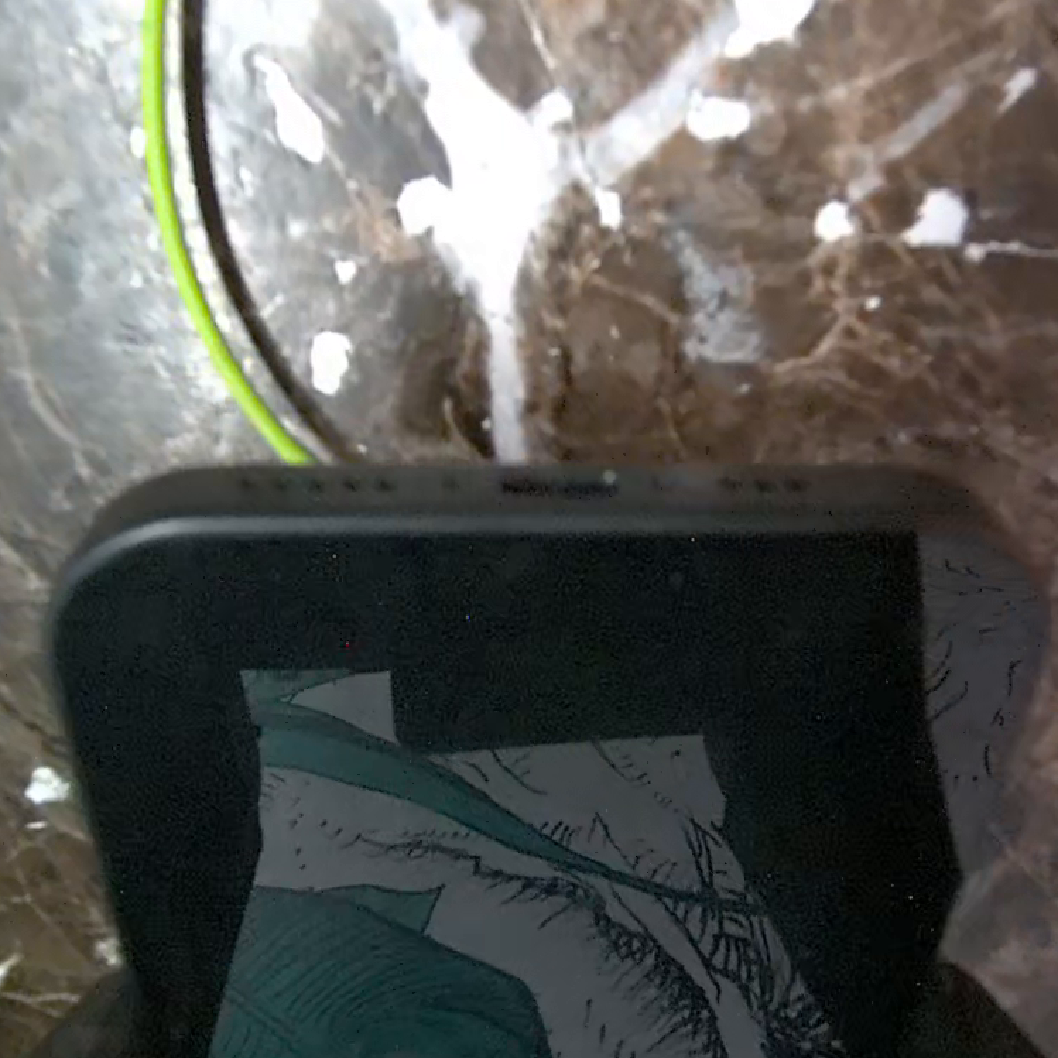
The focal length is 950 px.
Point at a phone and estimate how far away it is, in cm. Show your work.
Pixel: (544, 760)
Edges: (109, 884), (959, 884)
Size in pixels = 959 - 109 = 850 px
Actual size ≈ 6.7 cm
Distance = focal length × actual size / size in pixels = 950 × 6.7 / 850 = 7.5 cm
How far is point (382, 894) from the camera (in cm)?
7.4
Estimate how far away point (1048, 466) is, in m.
0.107
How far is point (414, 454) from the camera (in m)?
0.110
